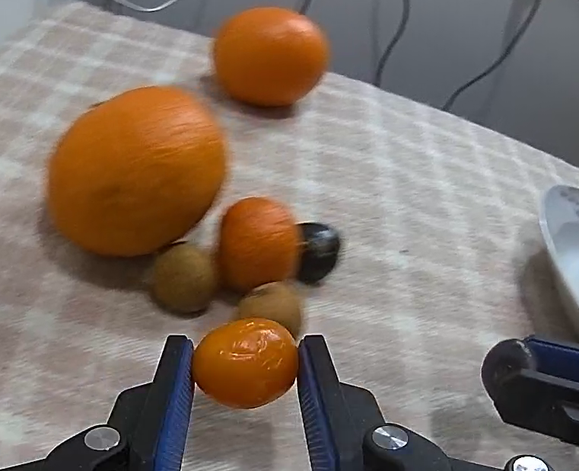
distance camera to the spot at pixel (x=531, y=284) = 0.258 m
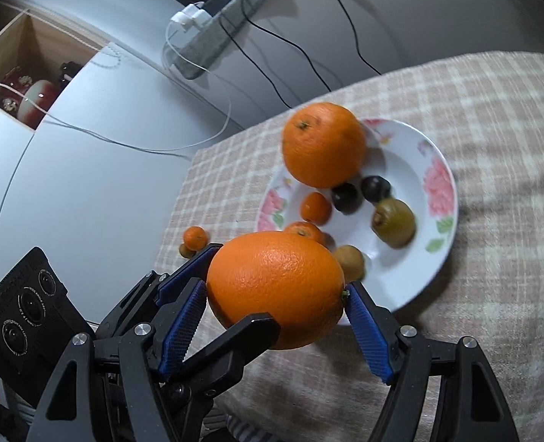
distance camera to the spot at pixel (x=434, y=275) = 0.108 m
